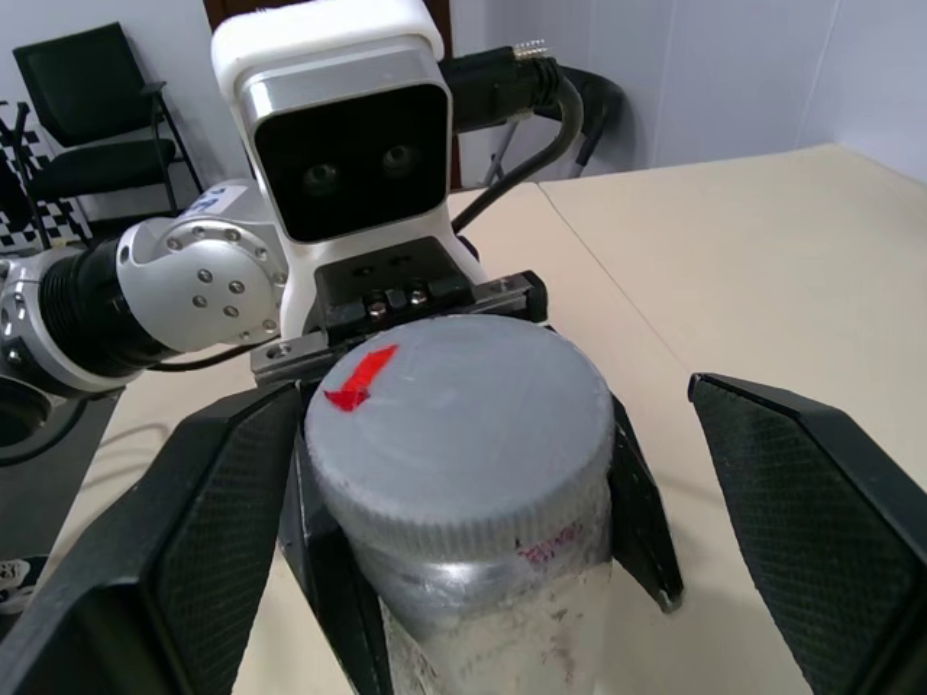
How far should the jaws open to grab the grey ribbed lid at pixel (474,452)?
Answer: 4.4 cm
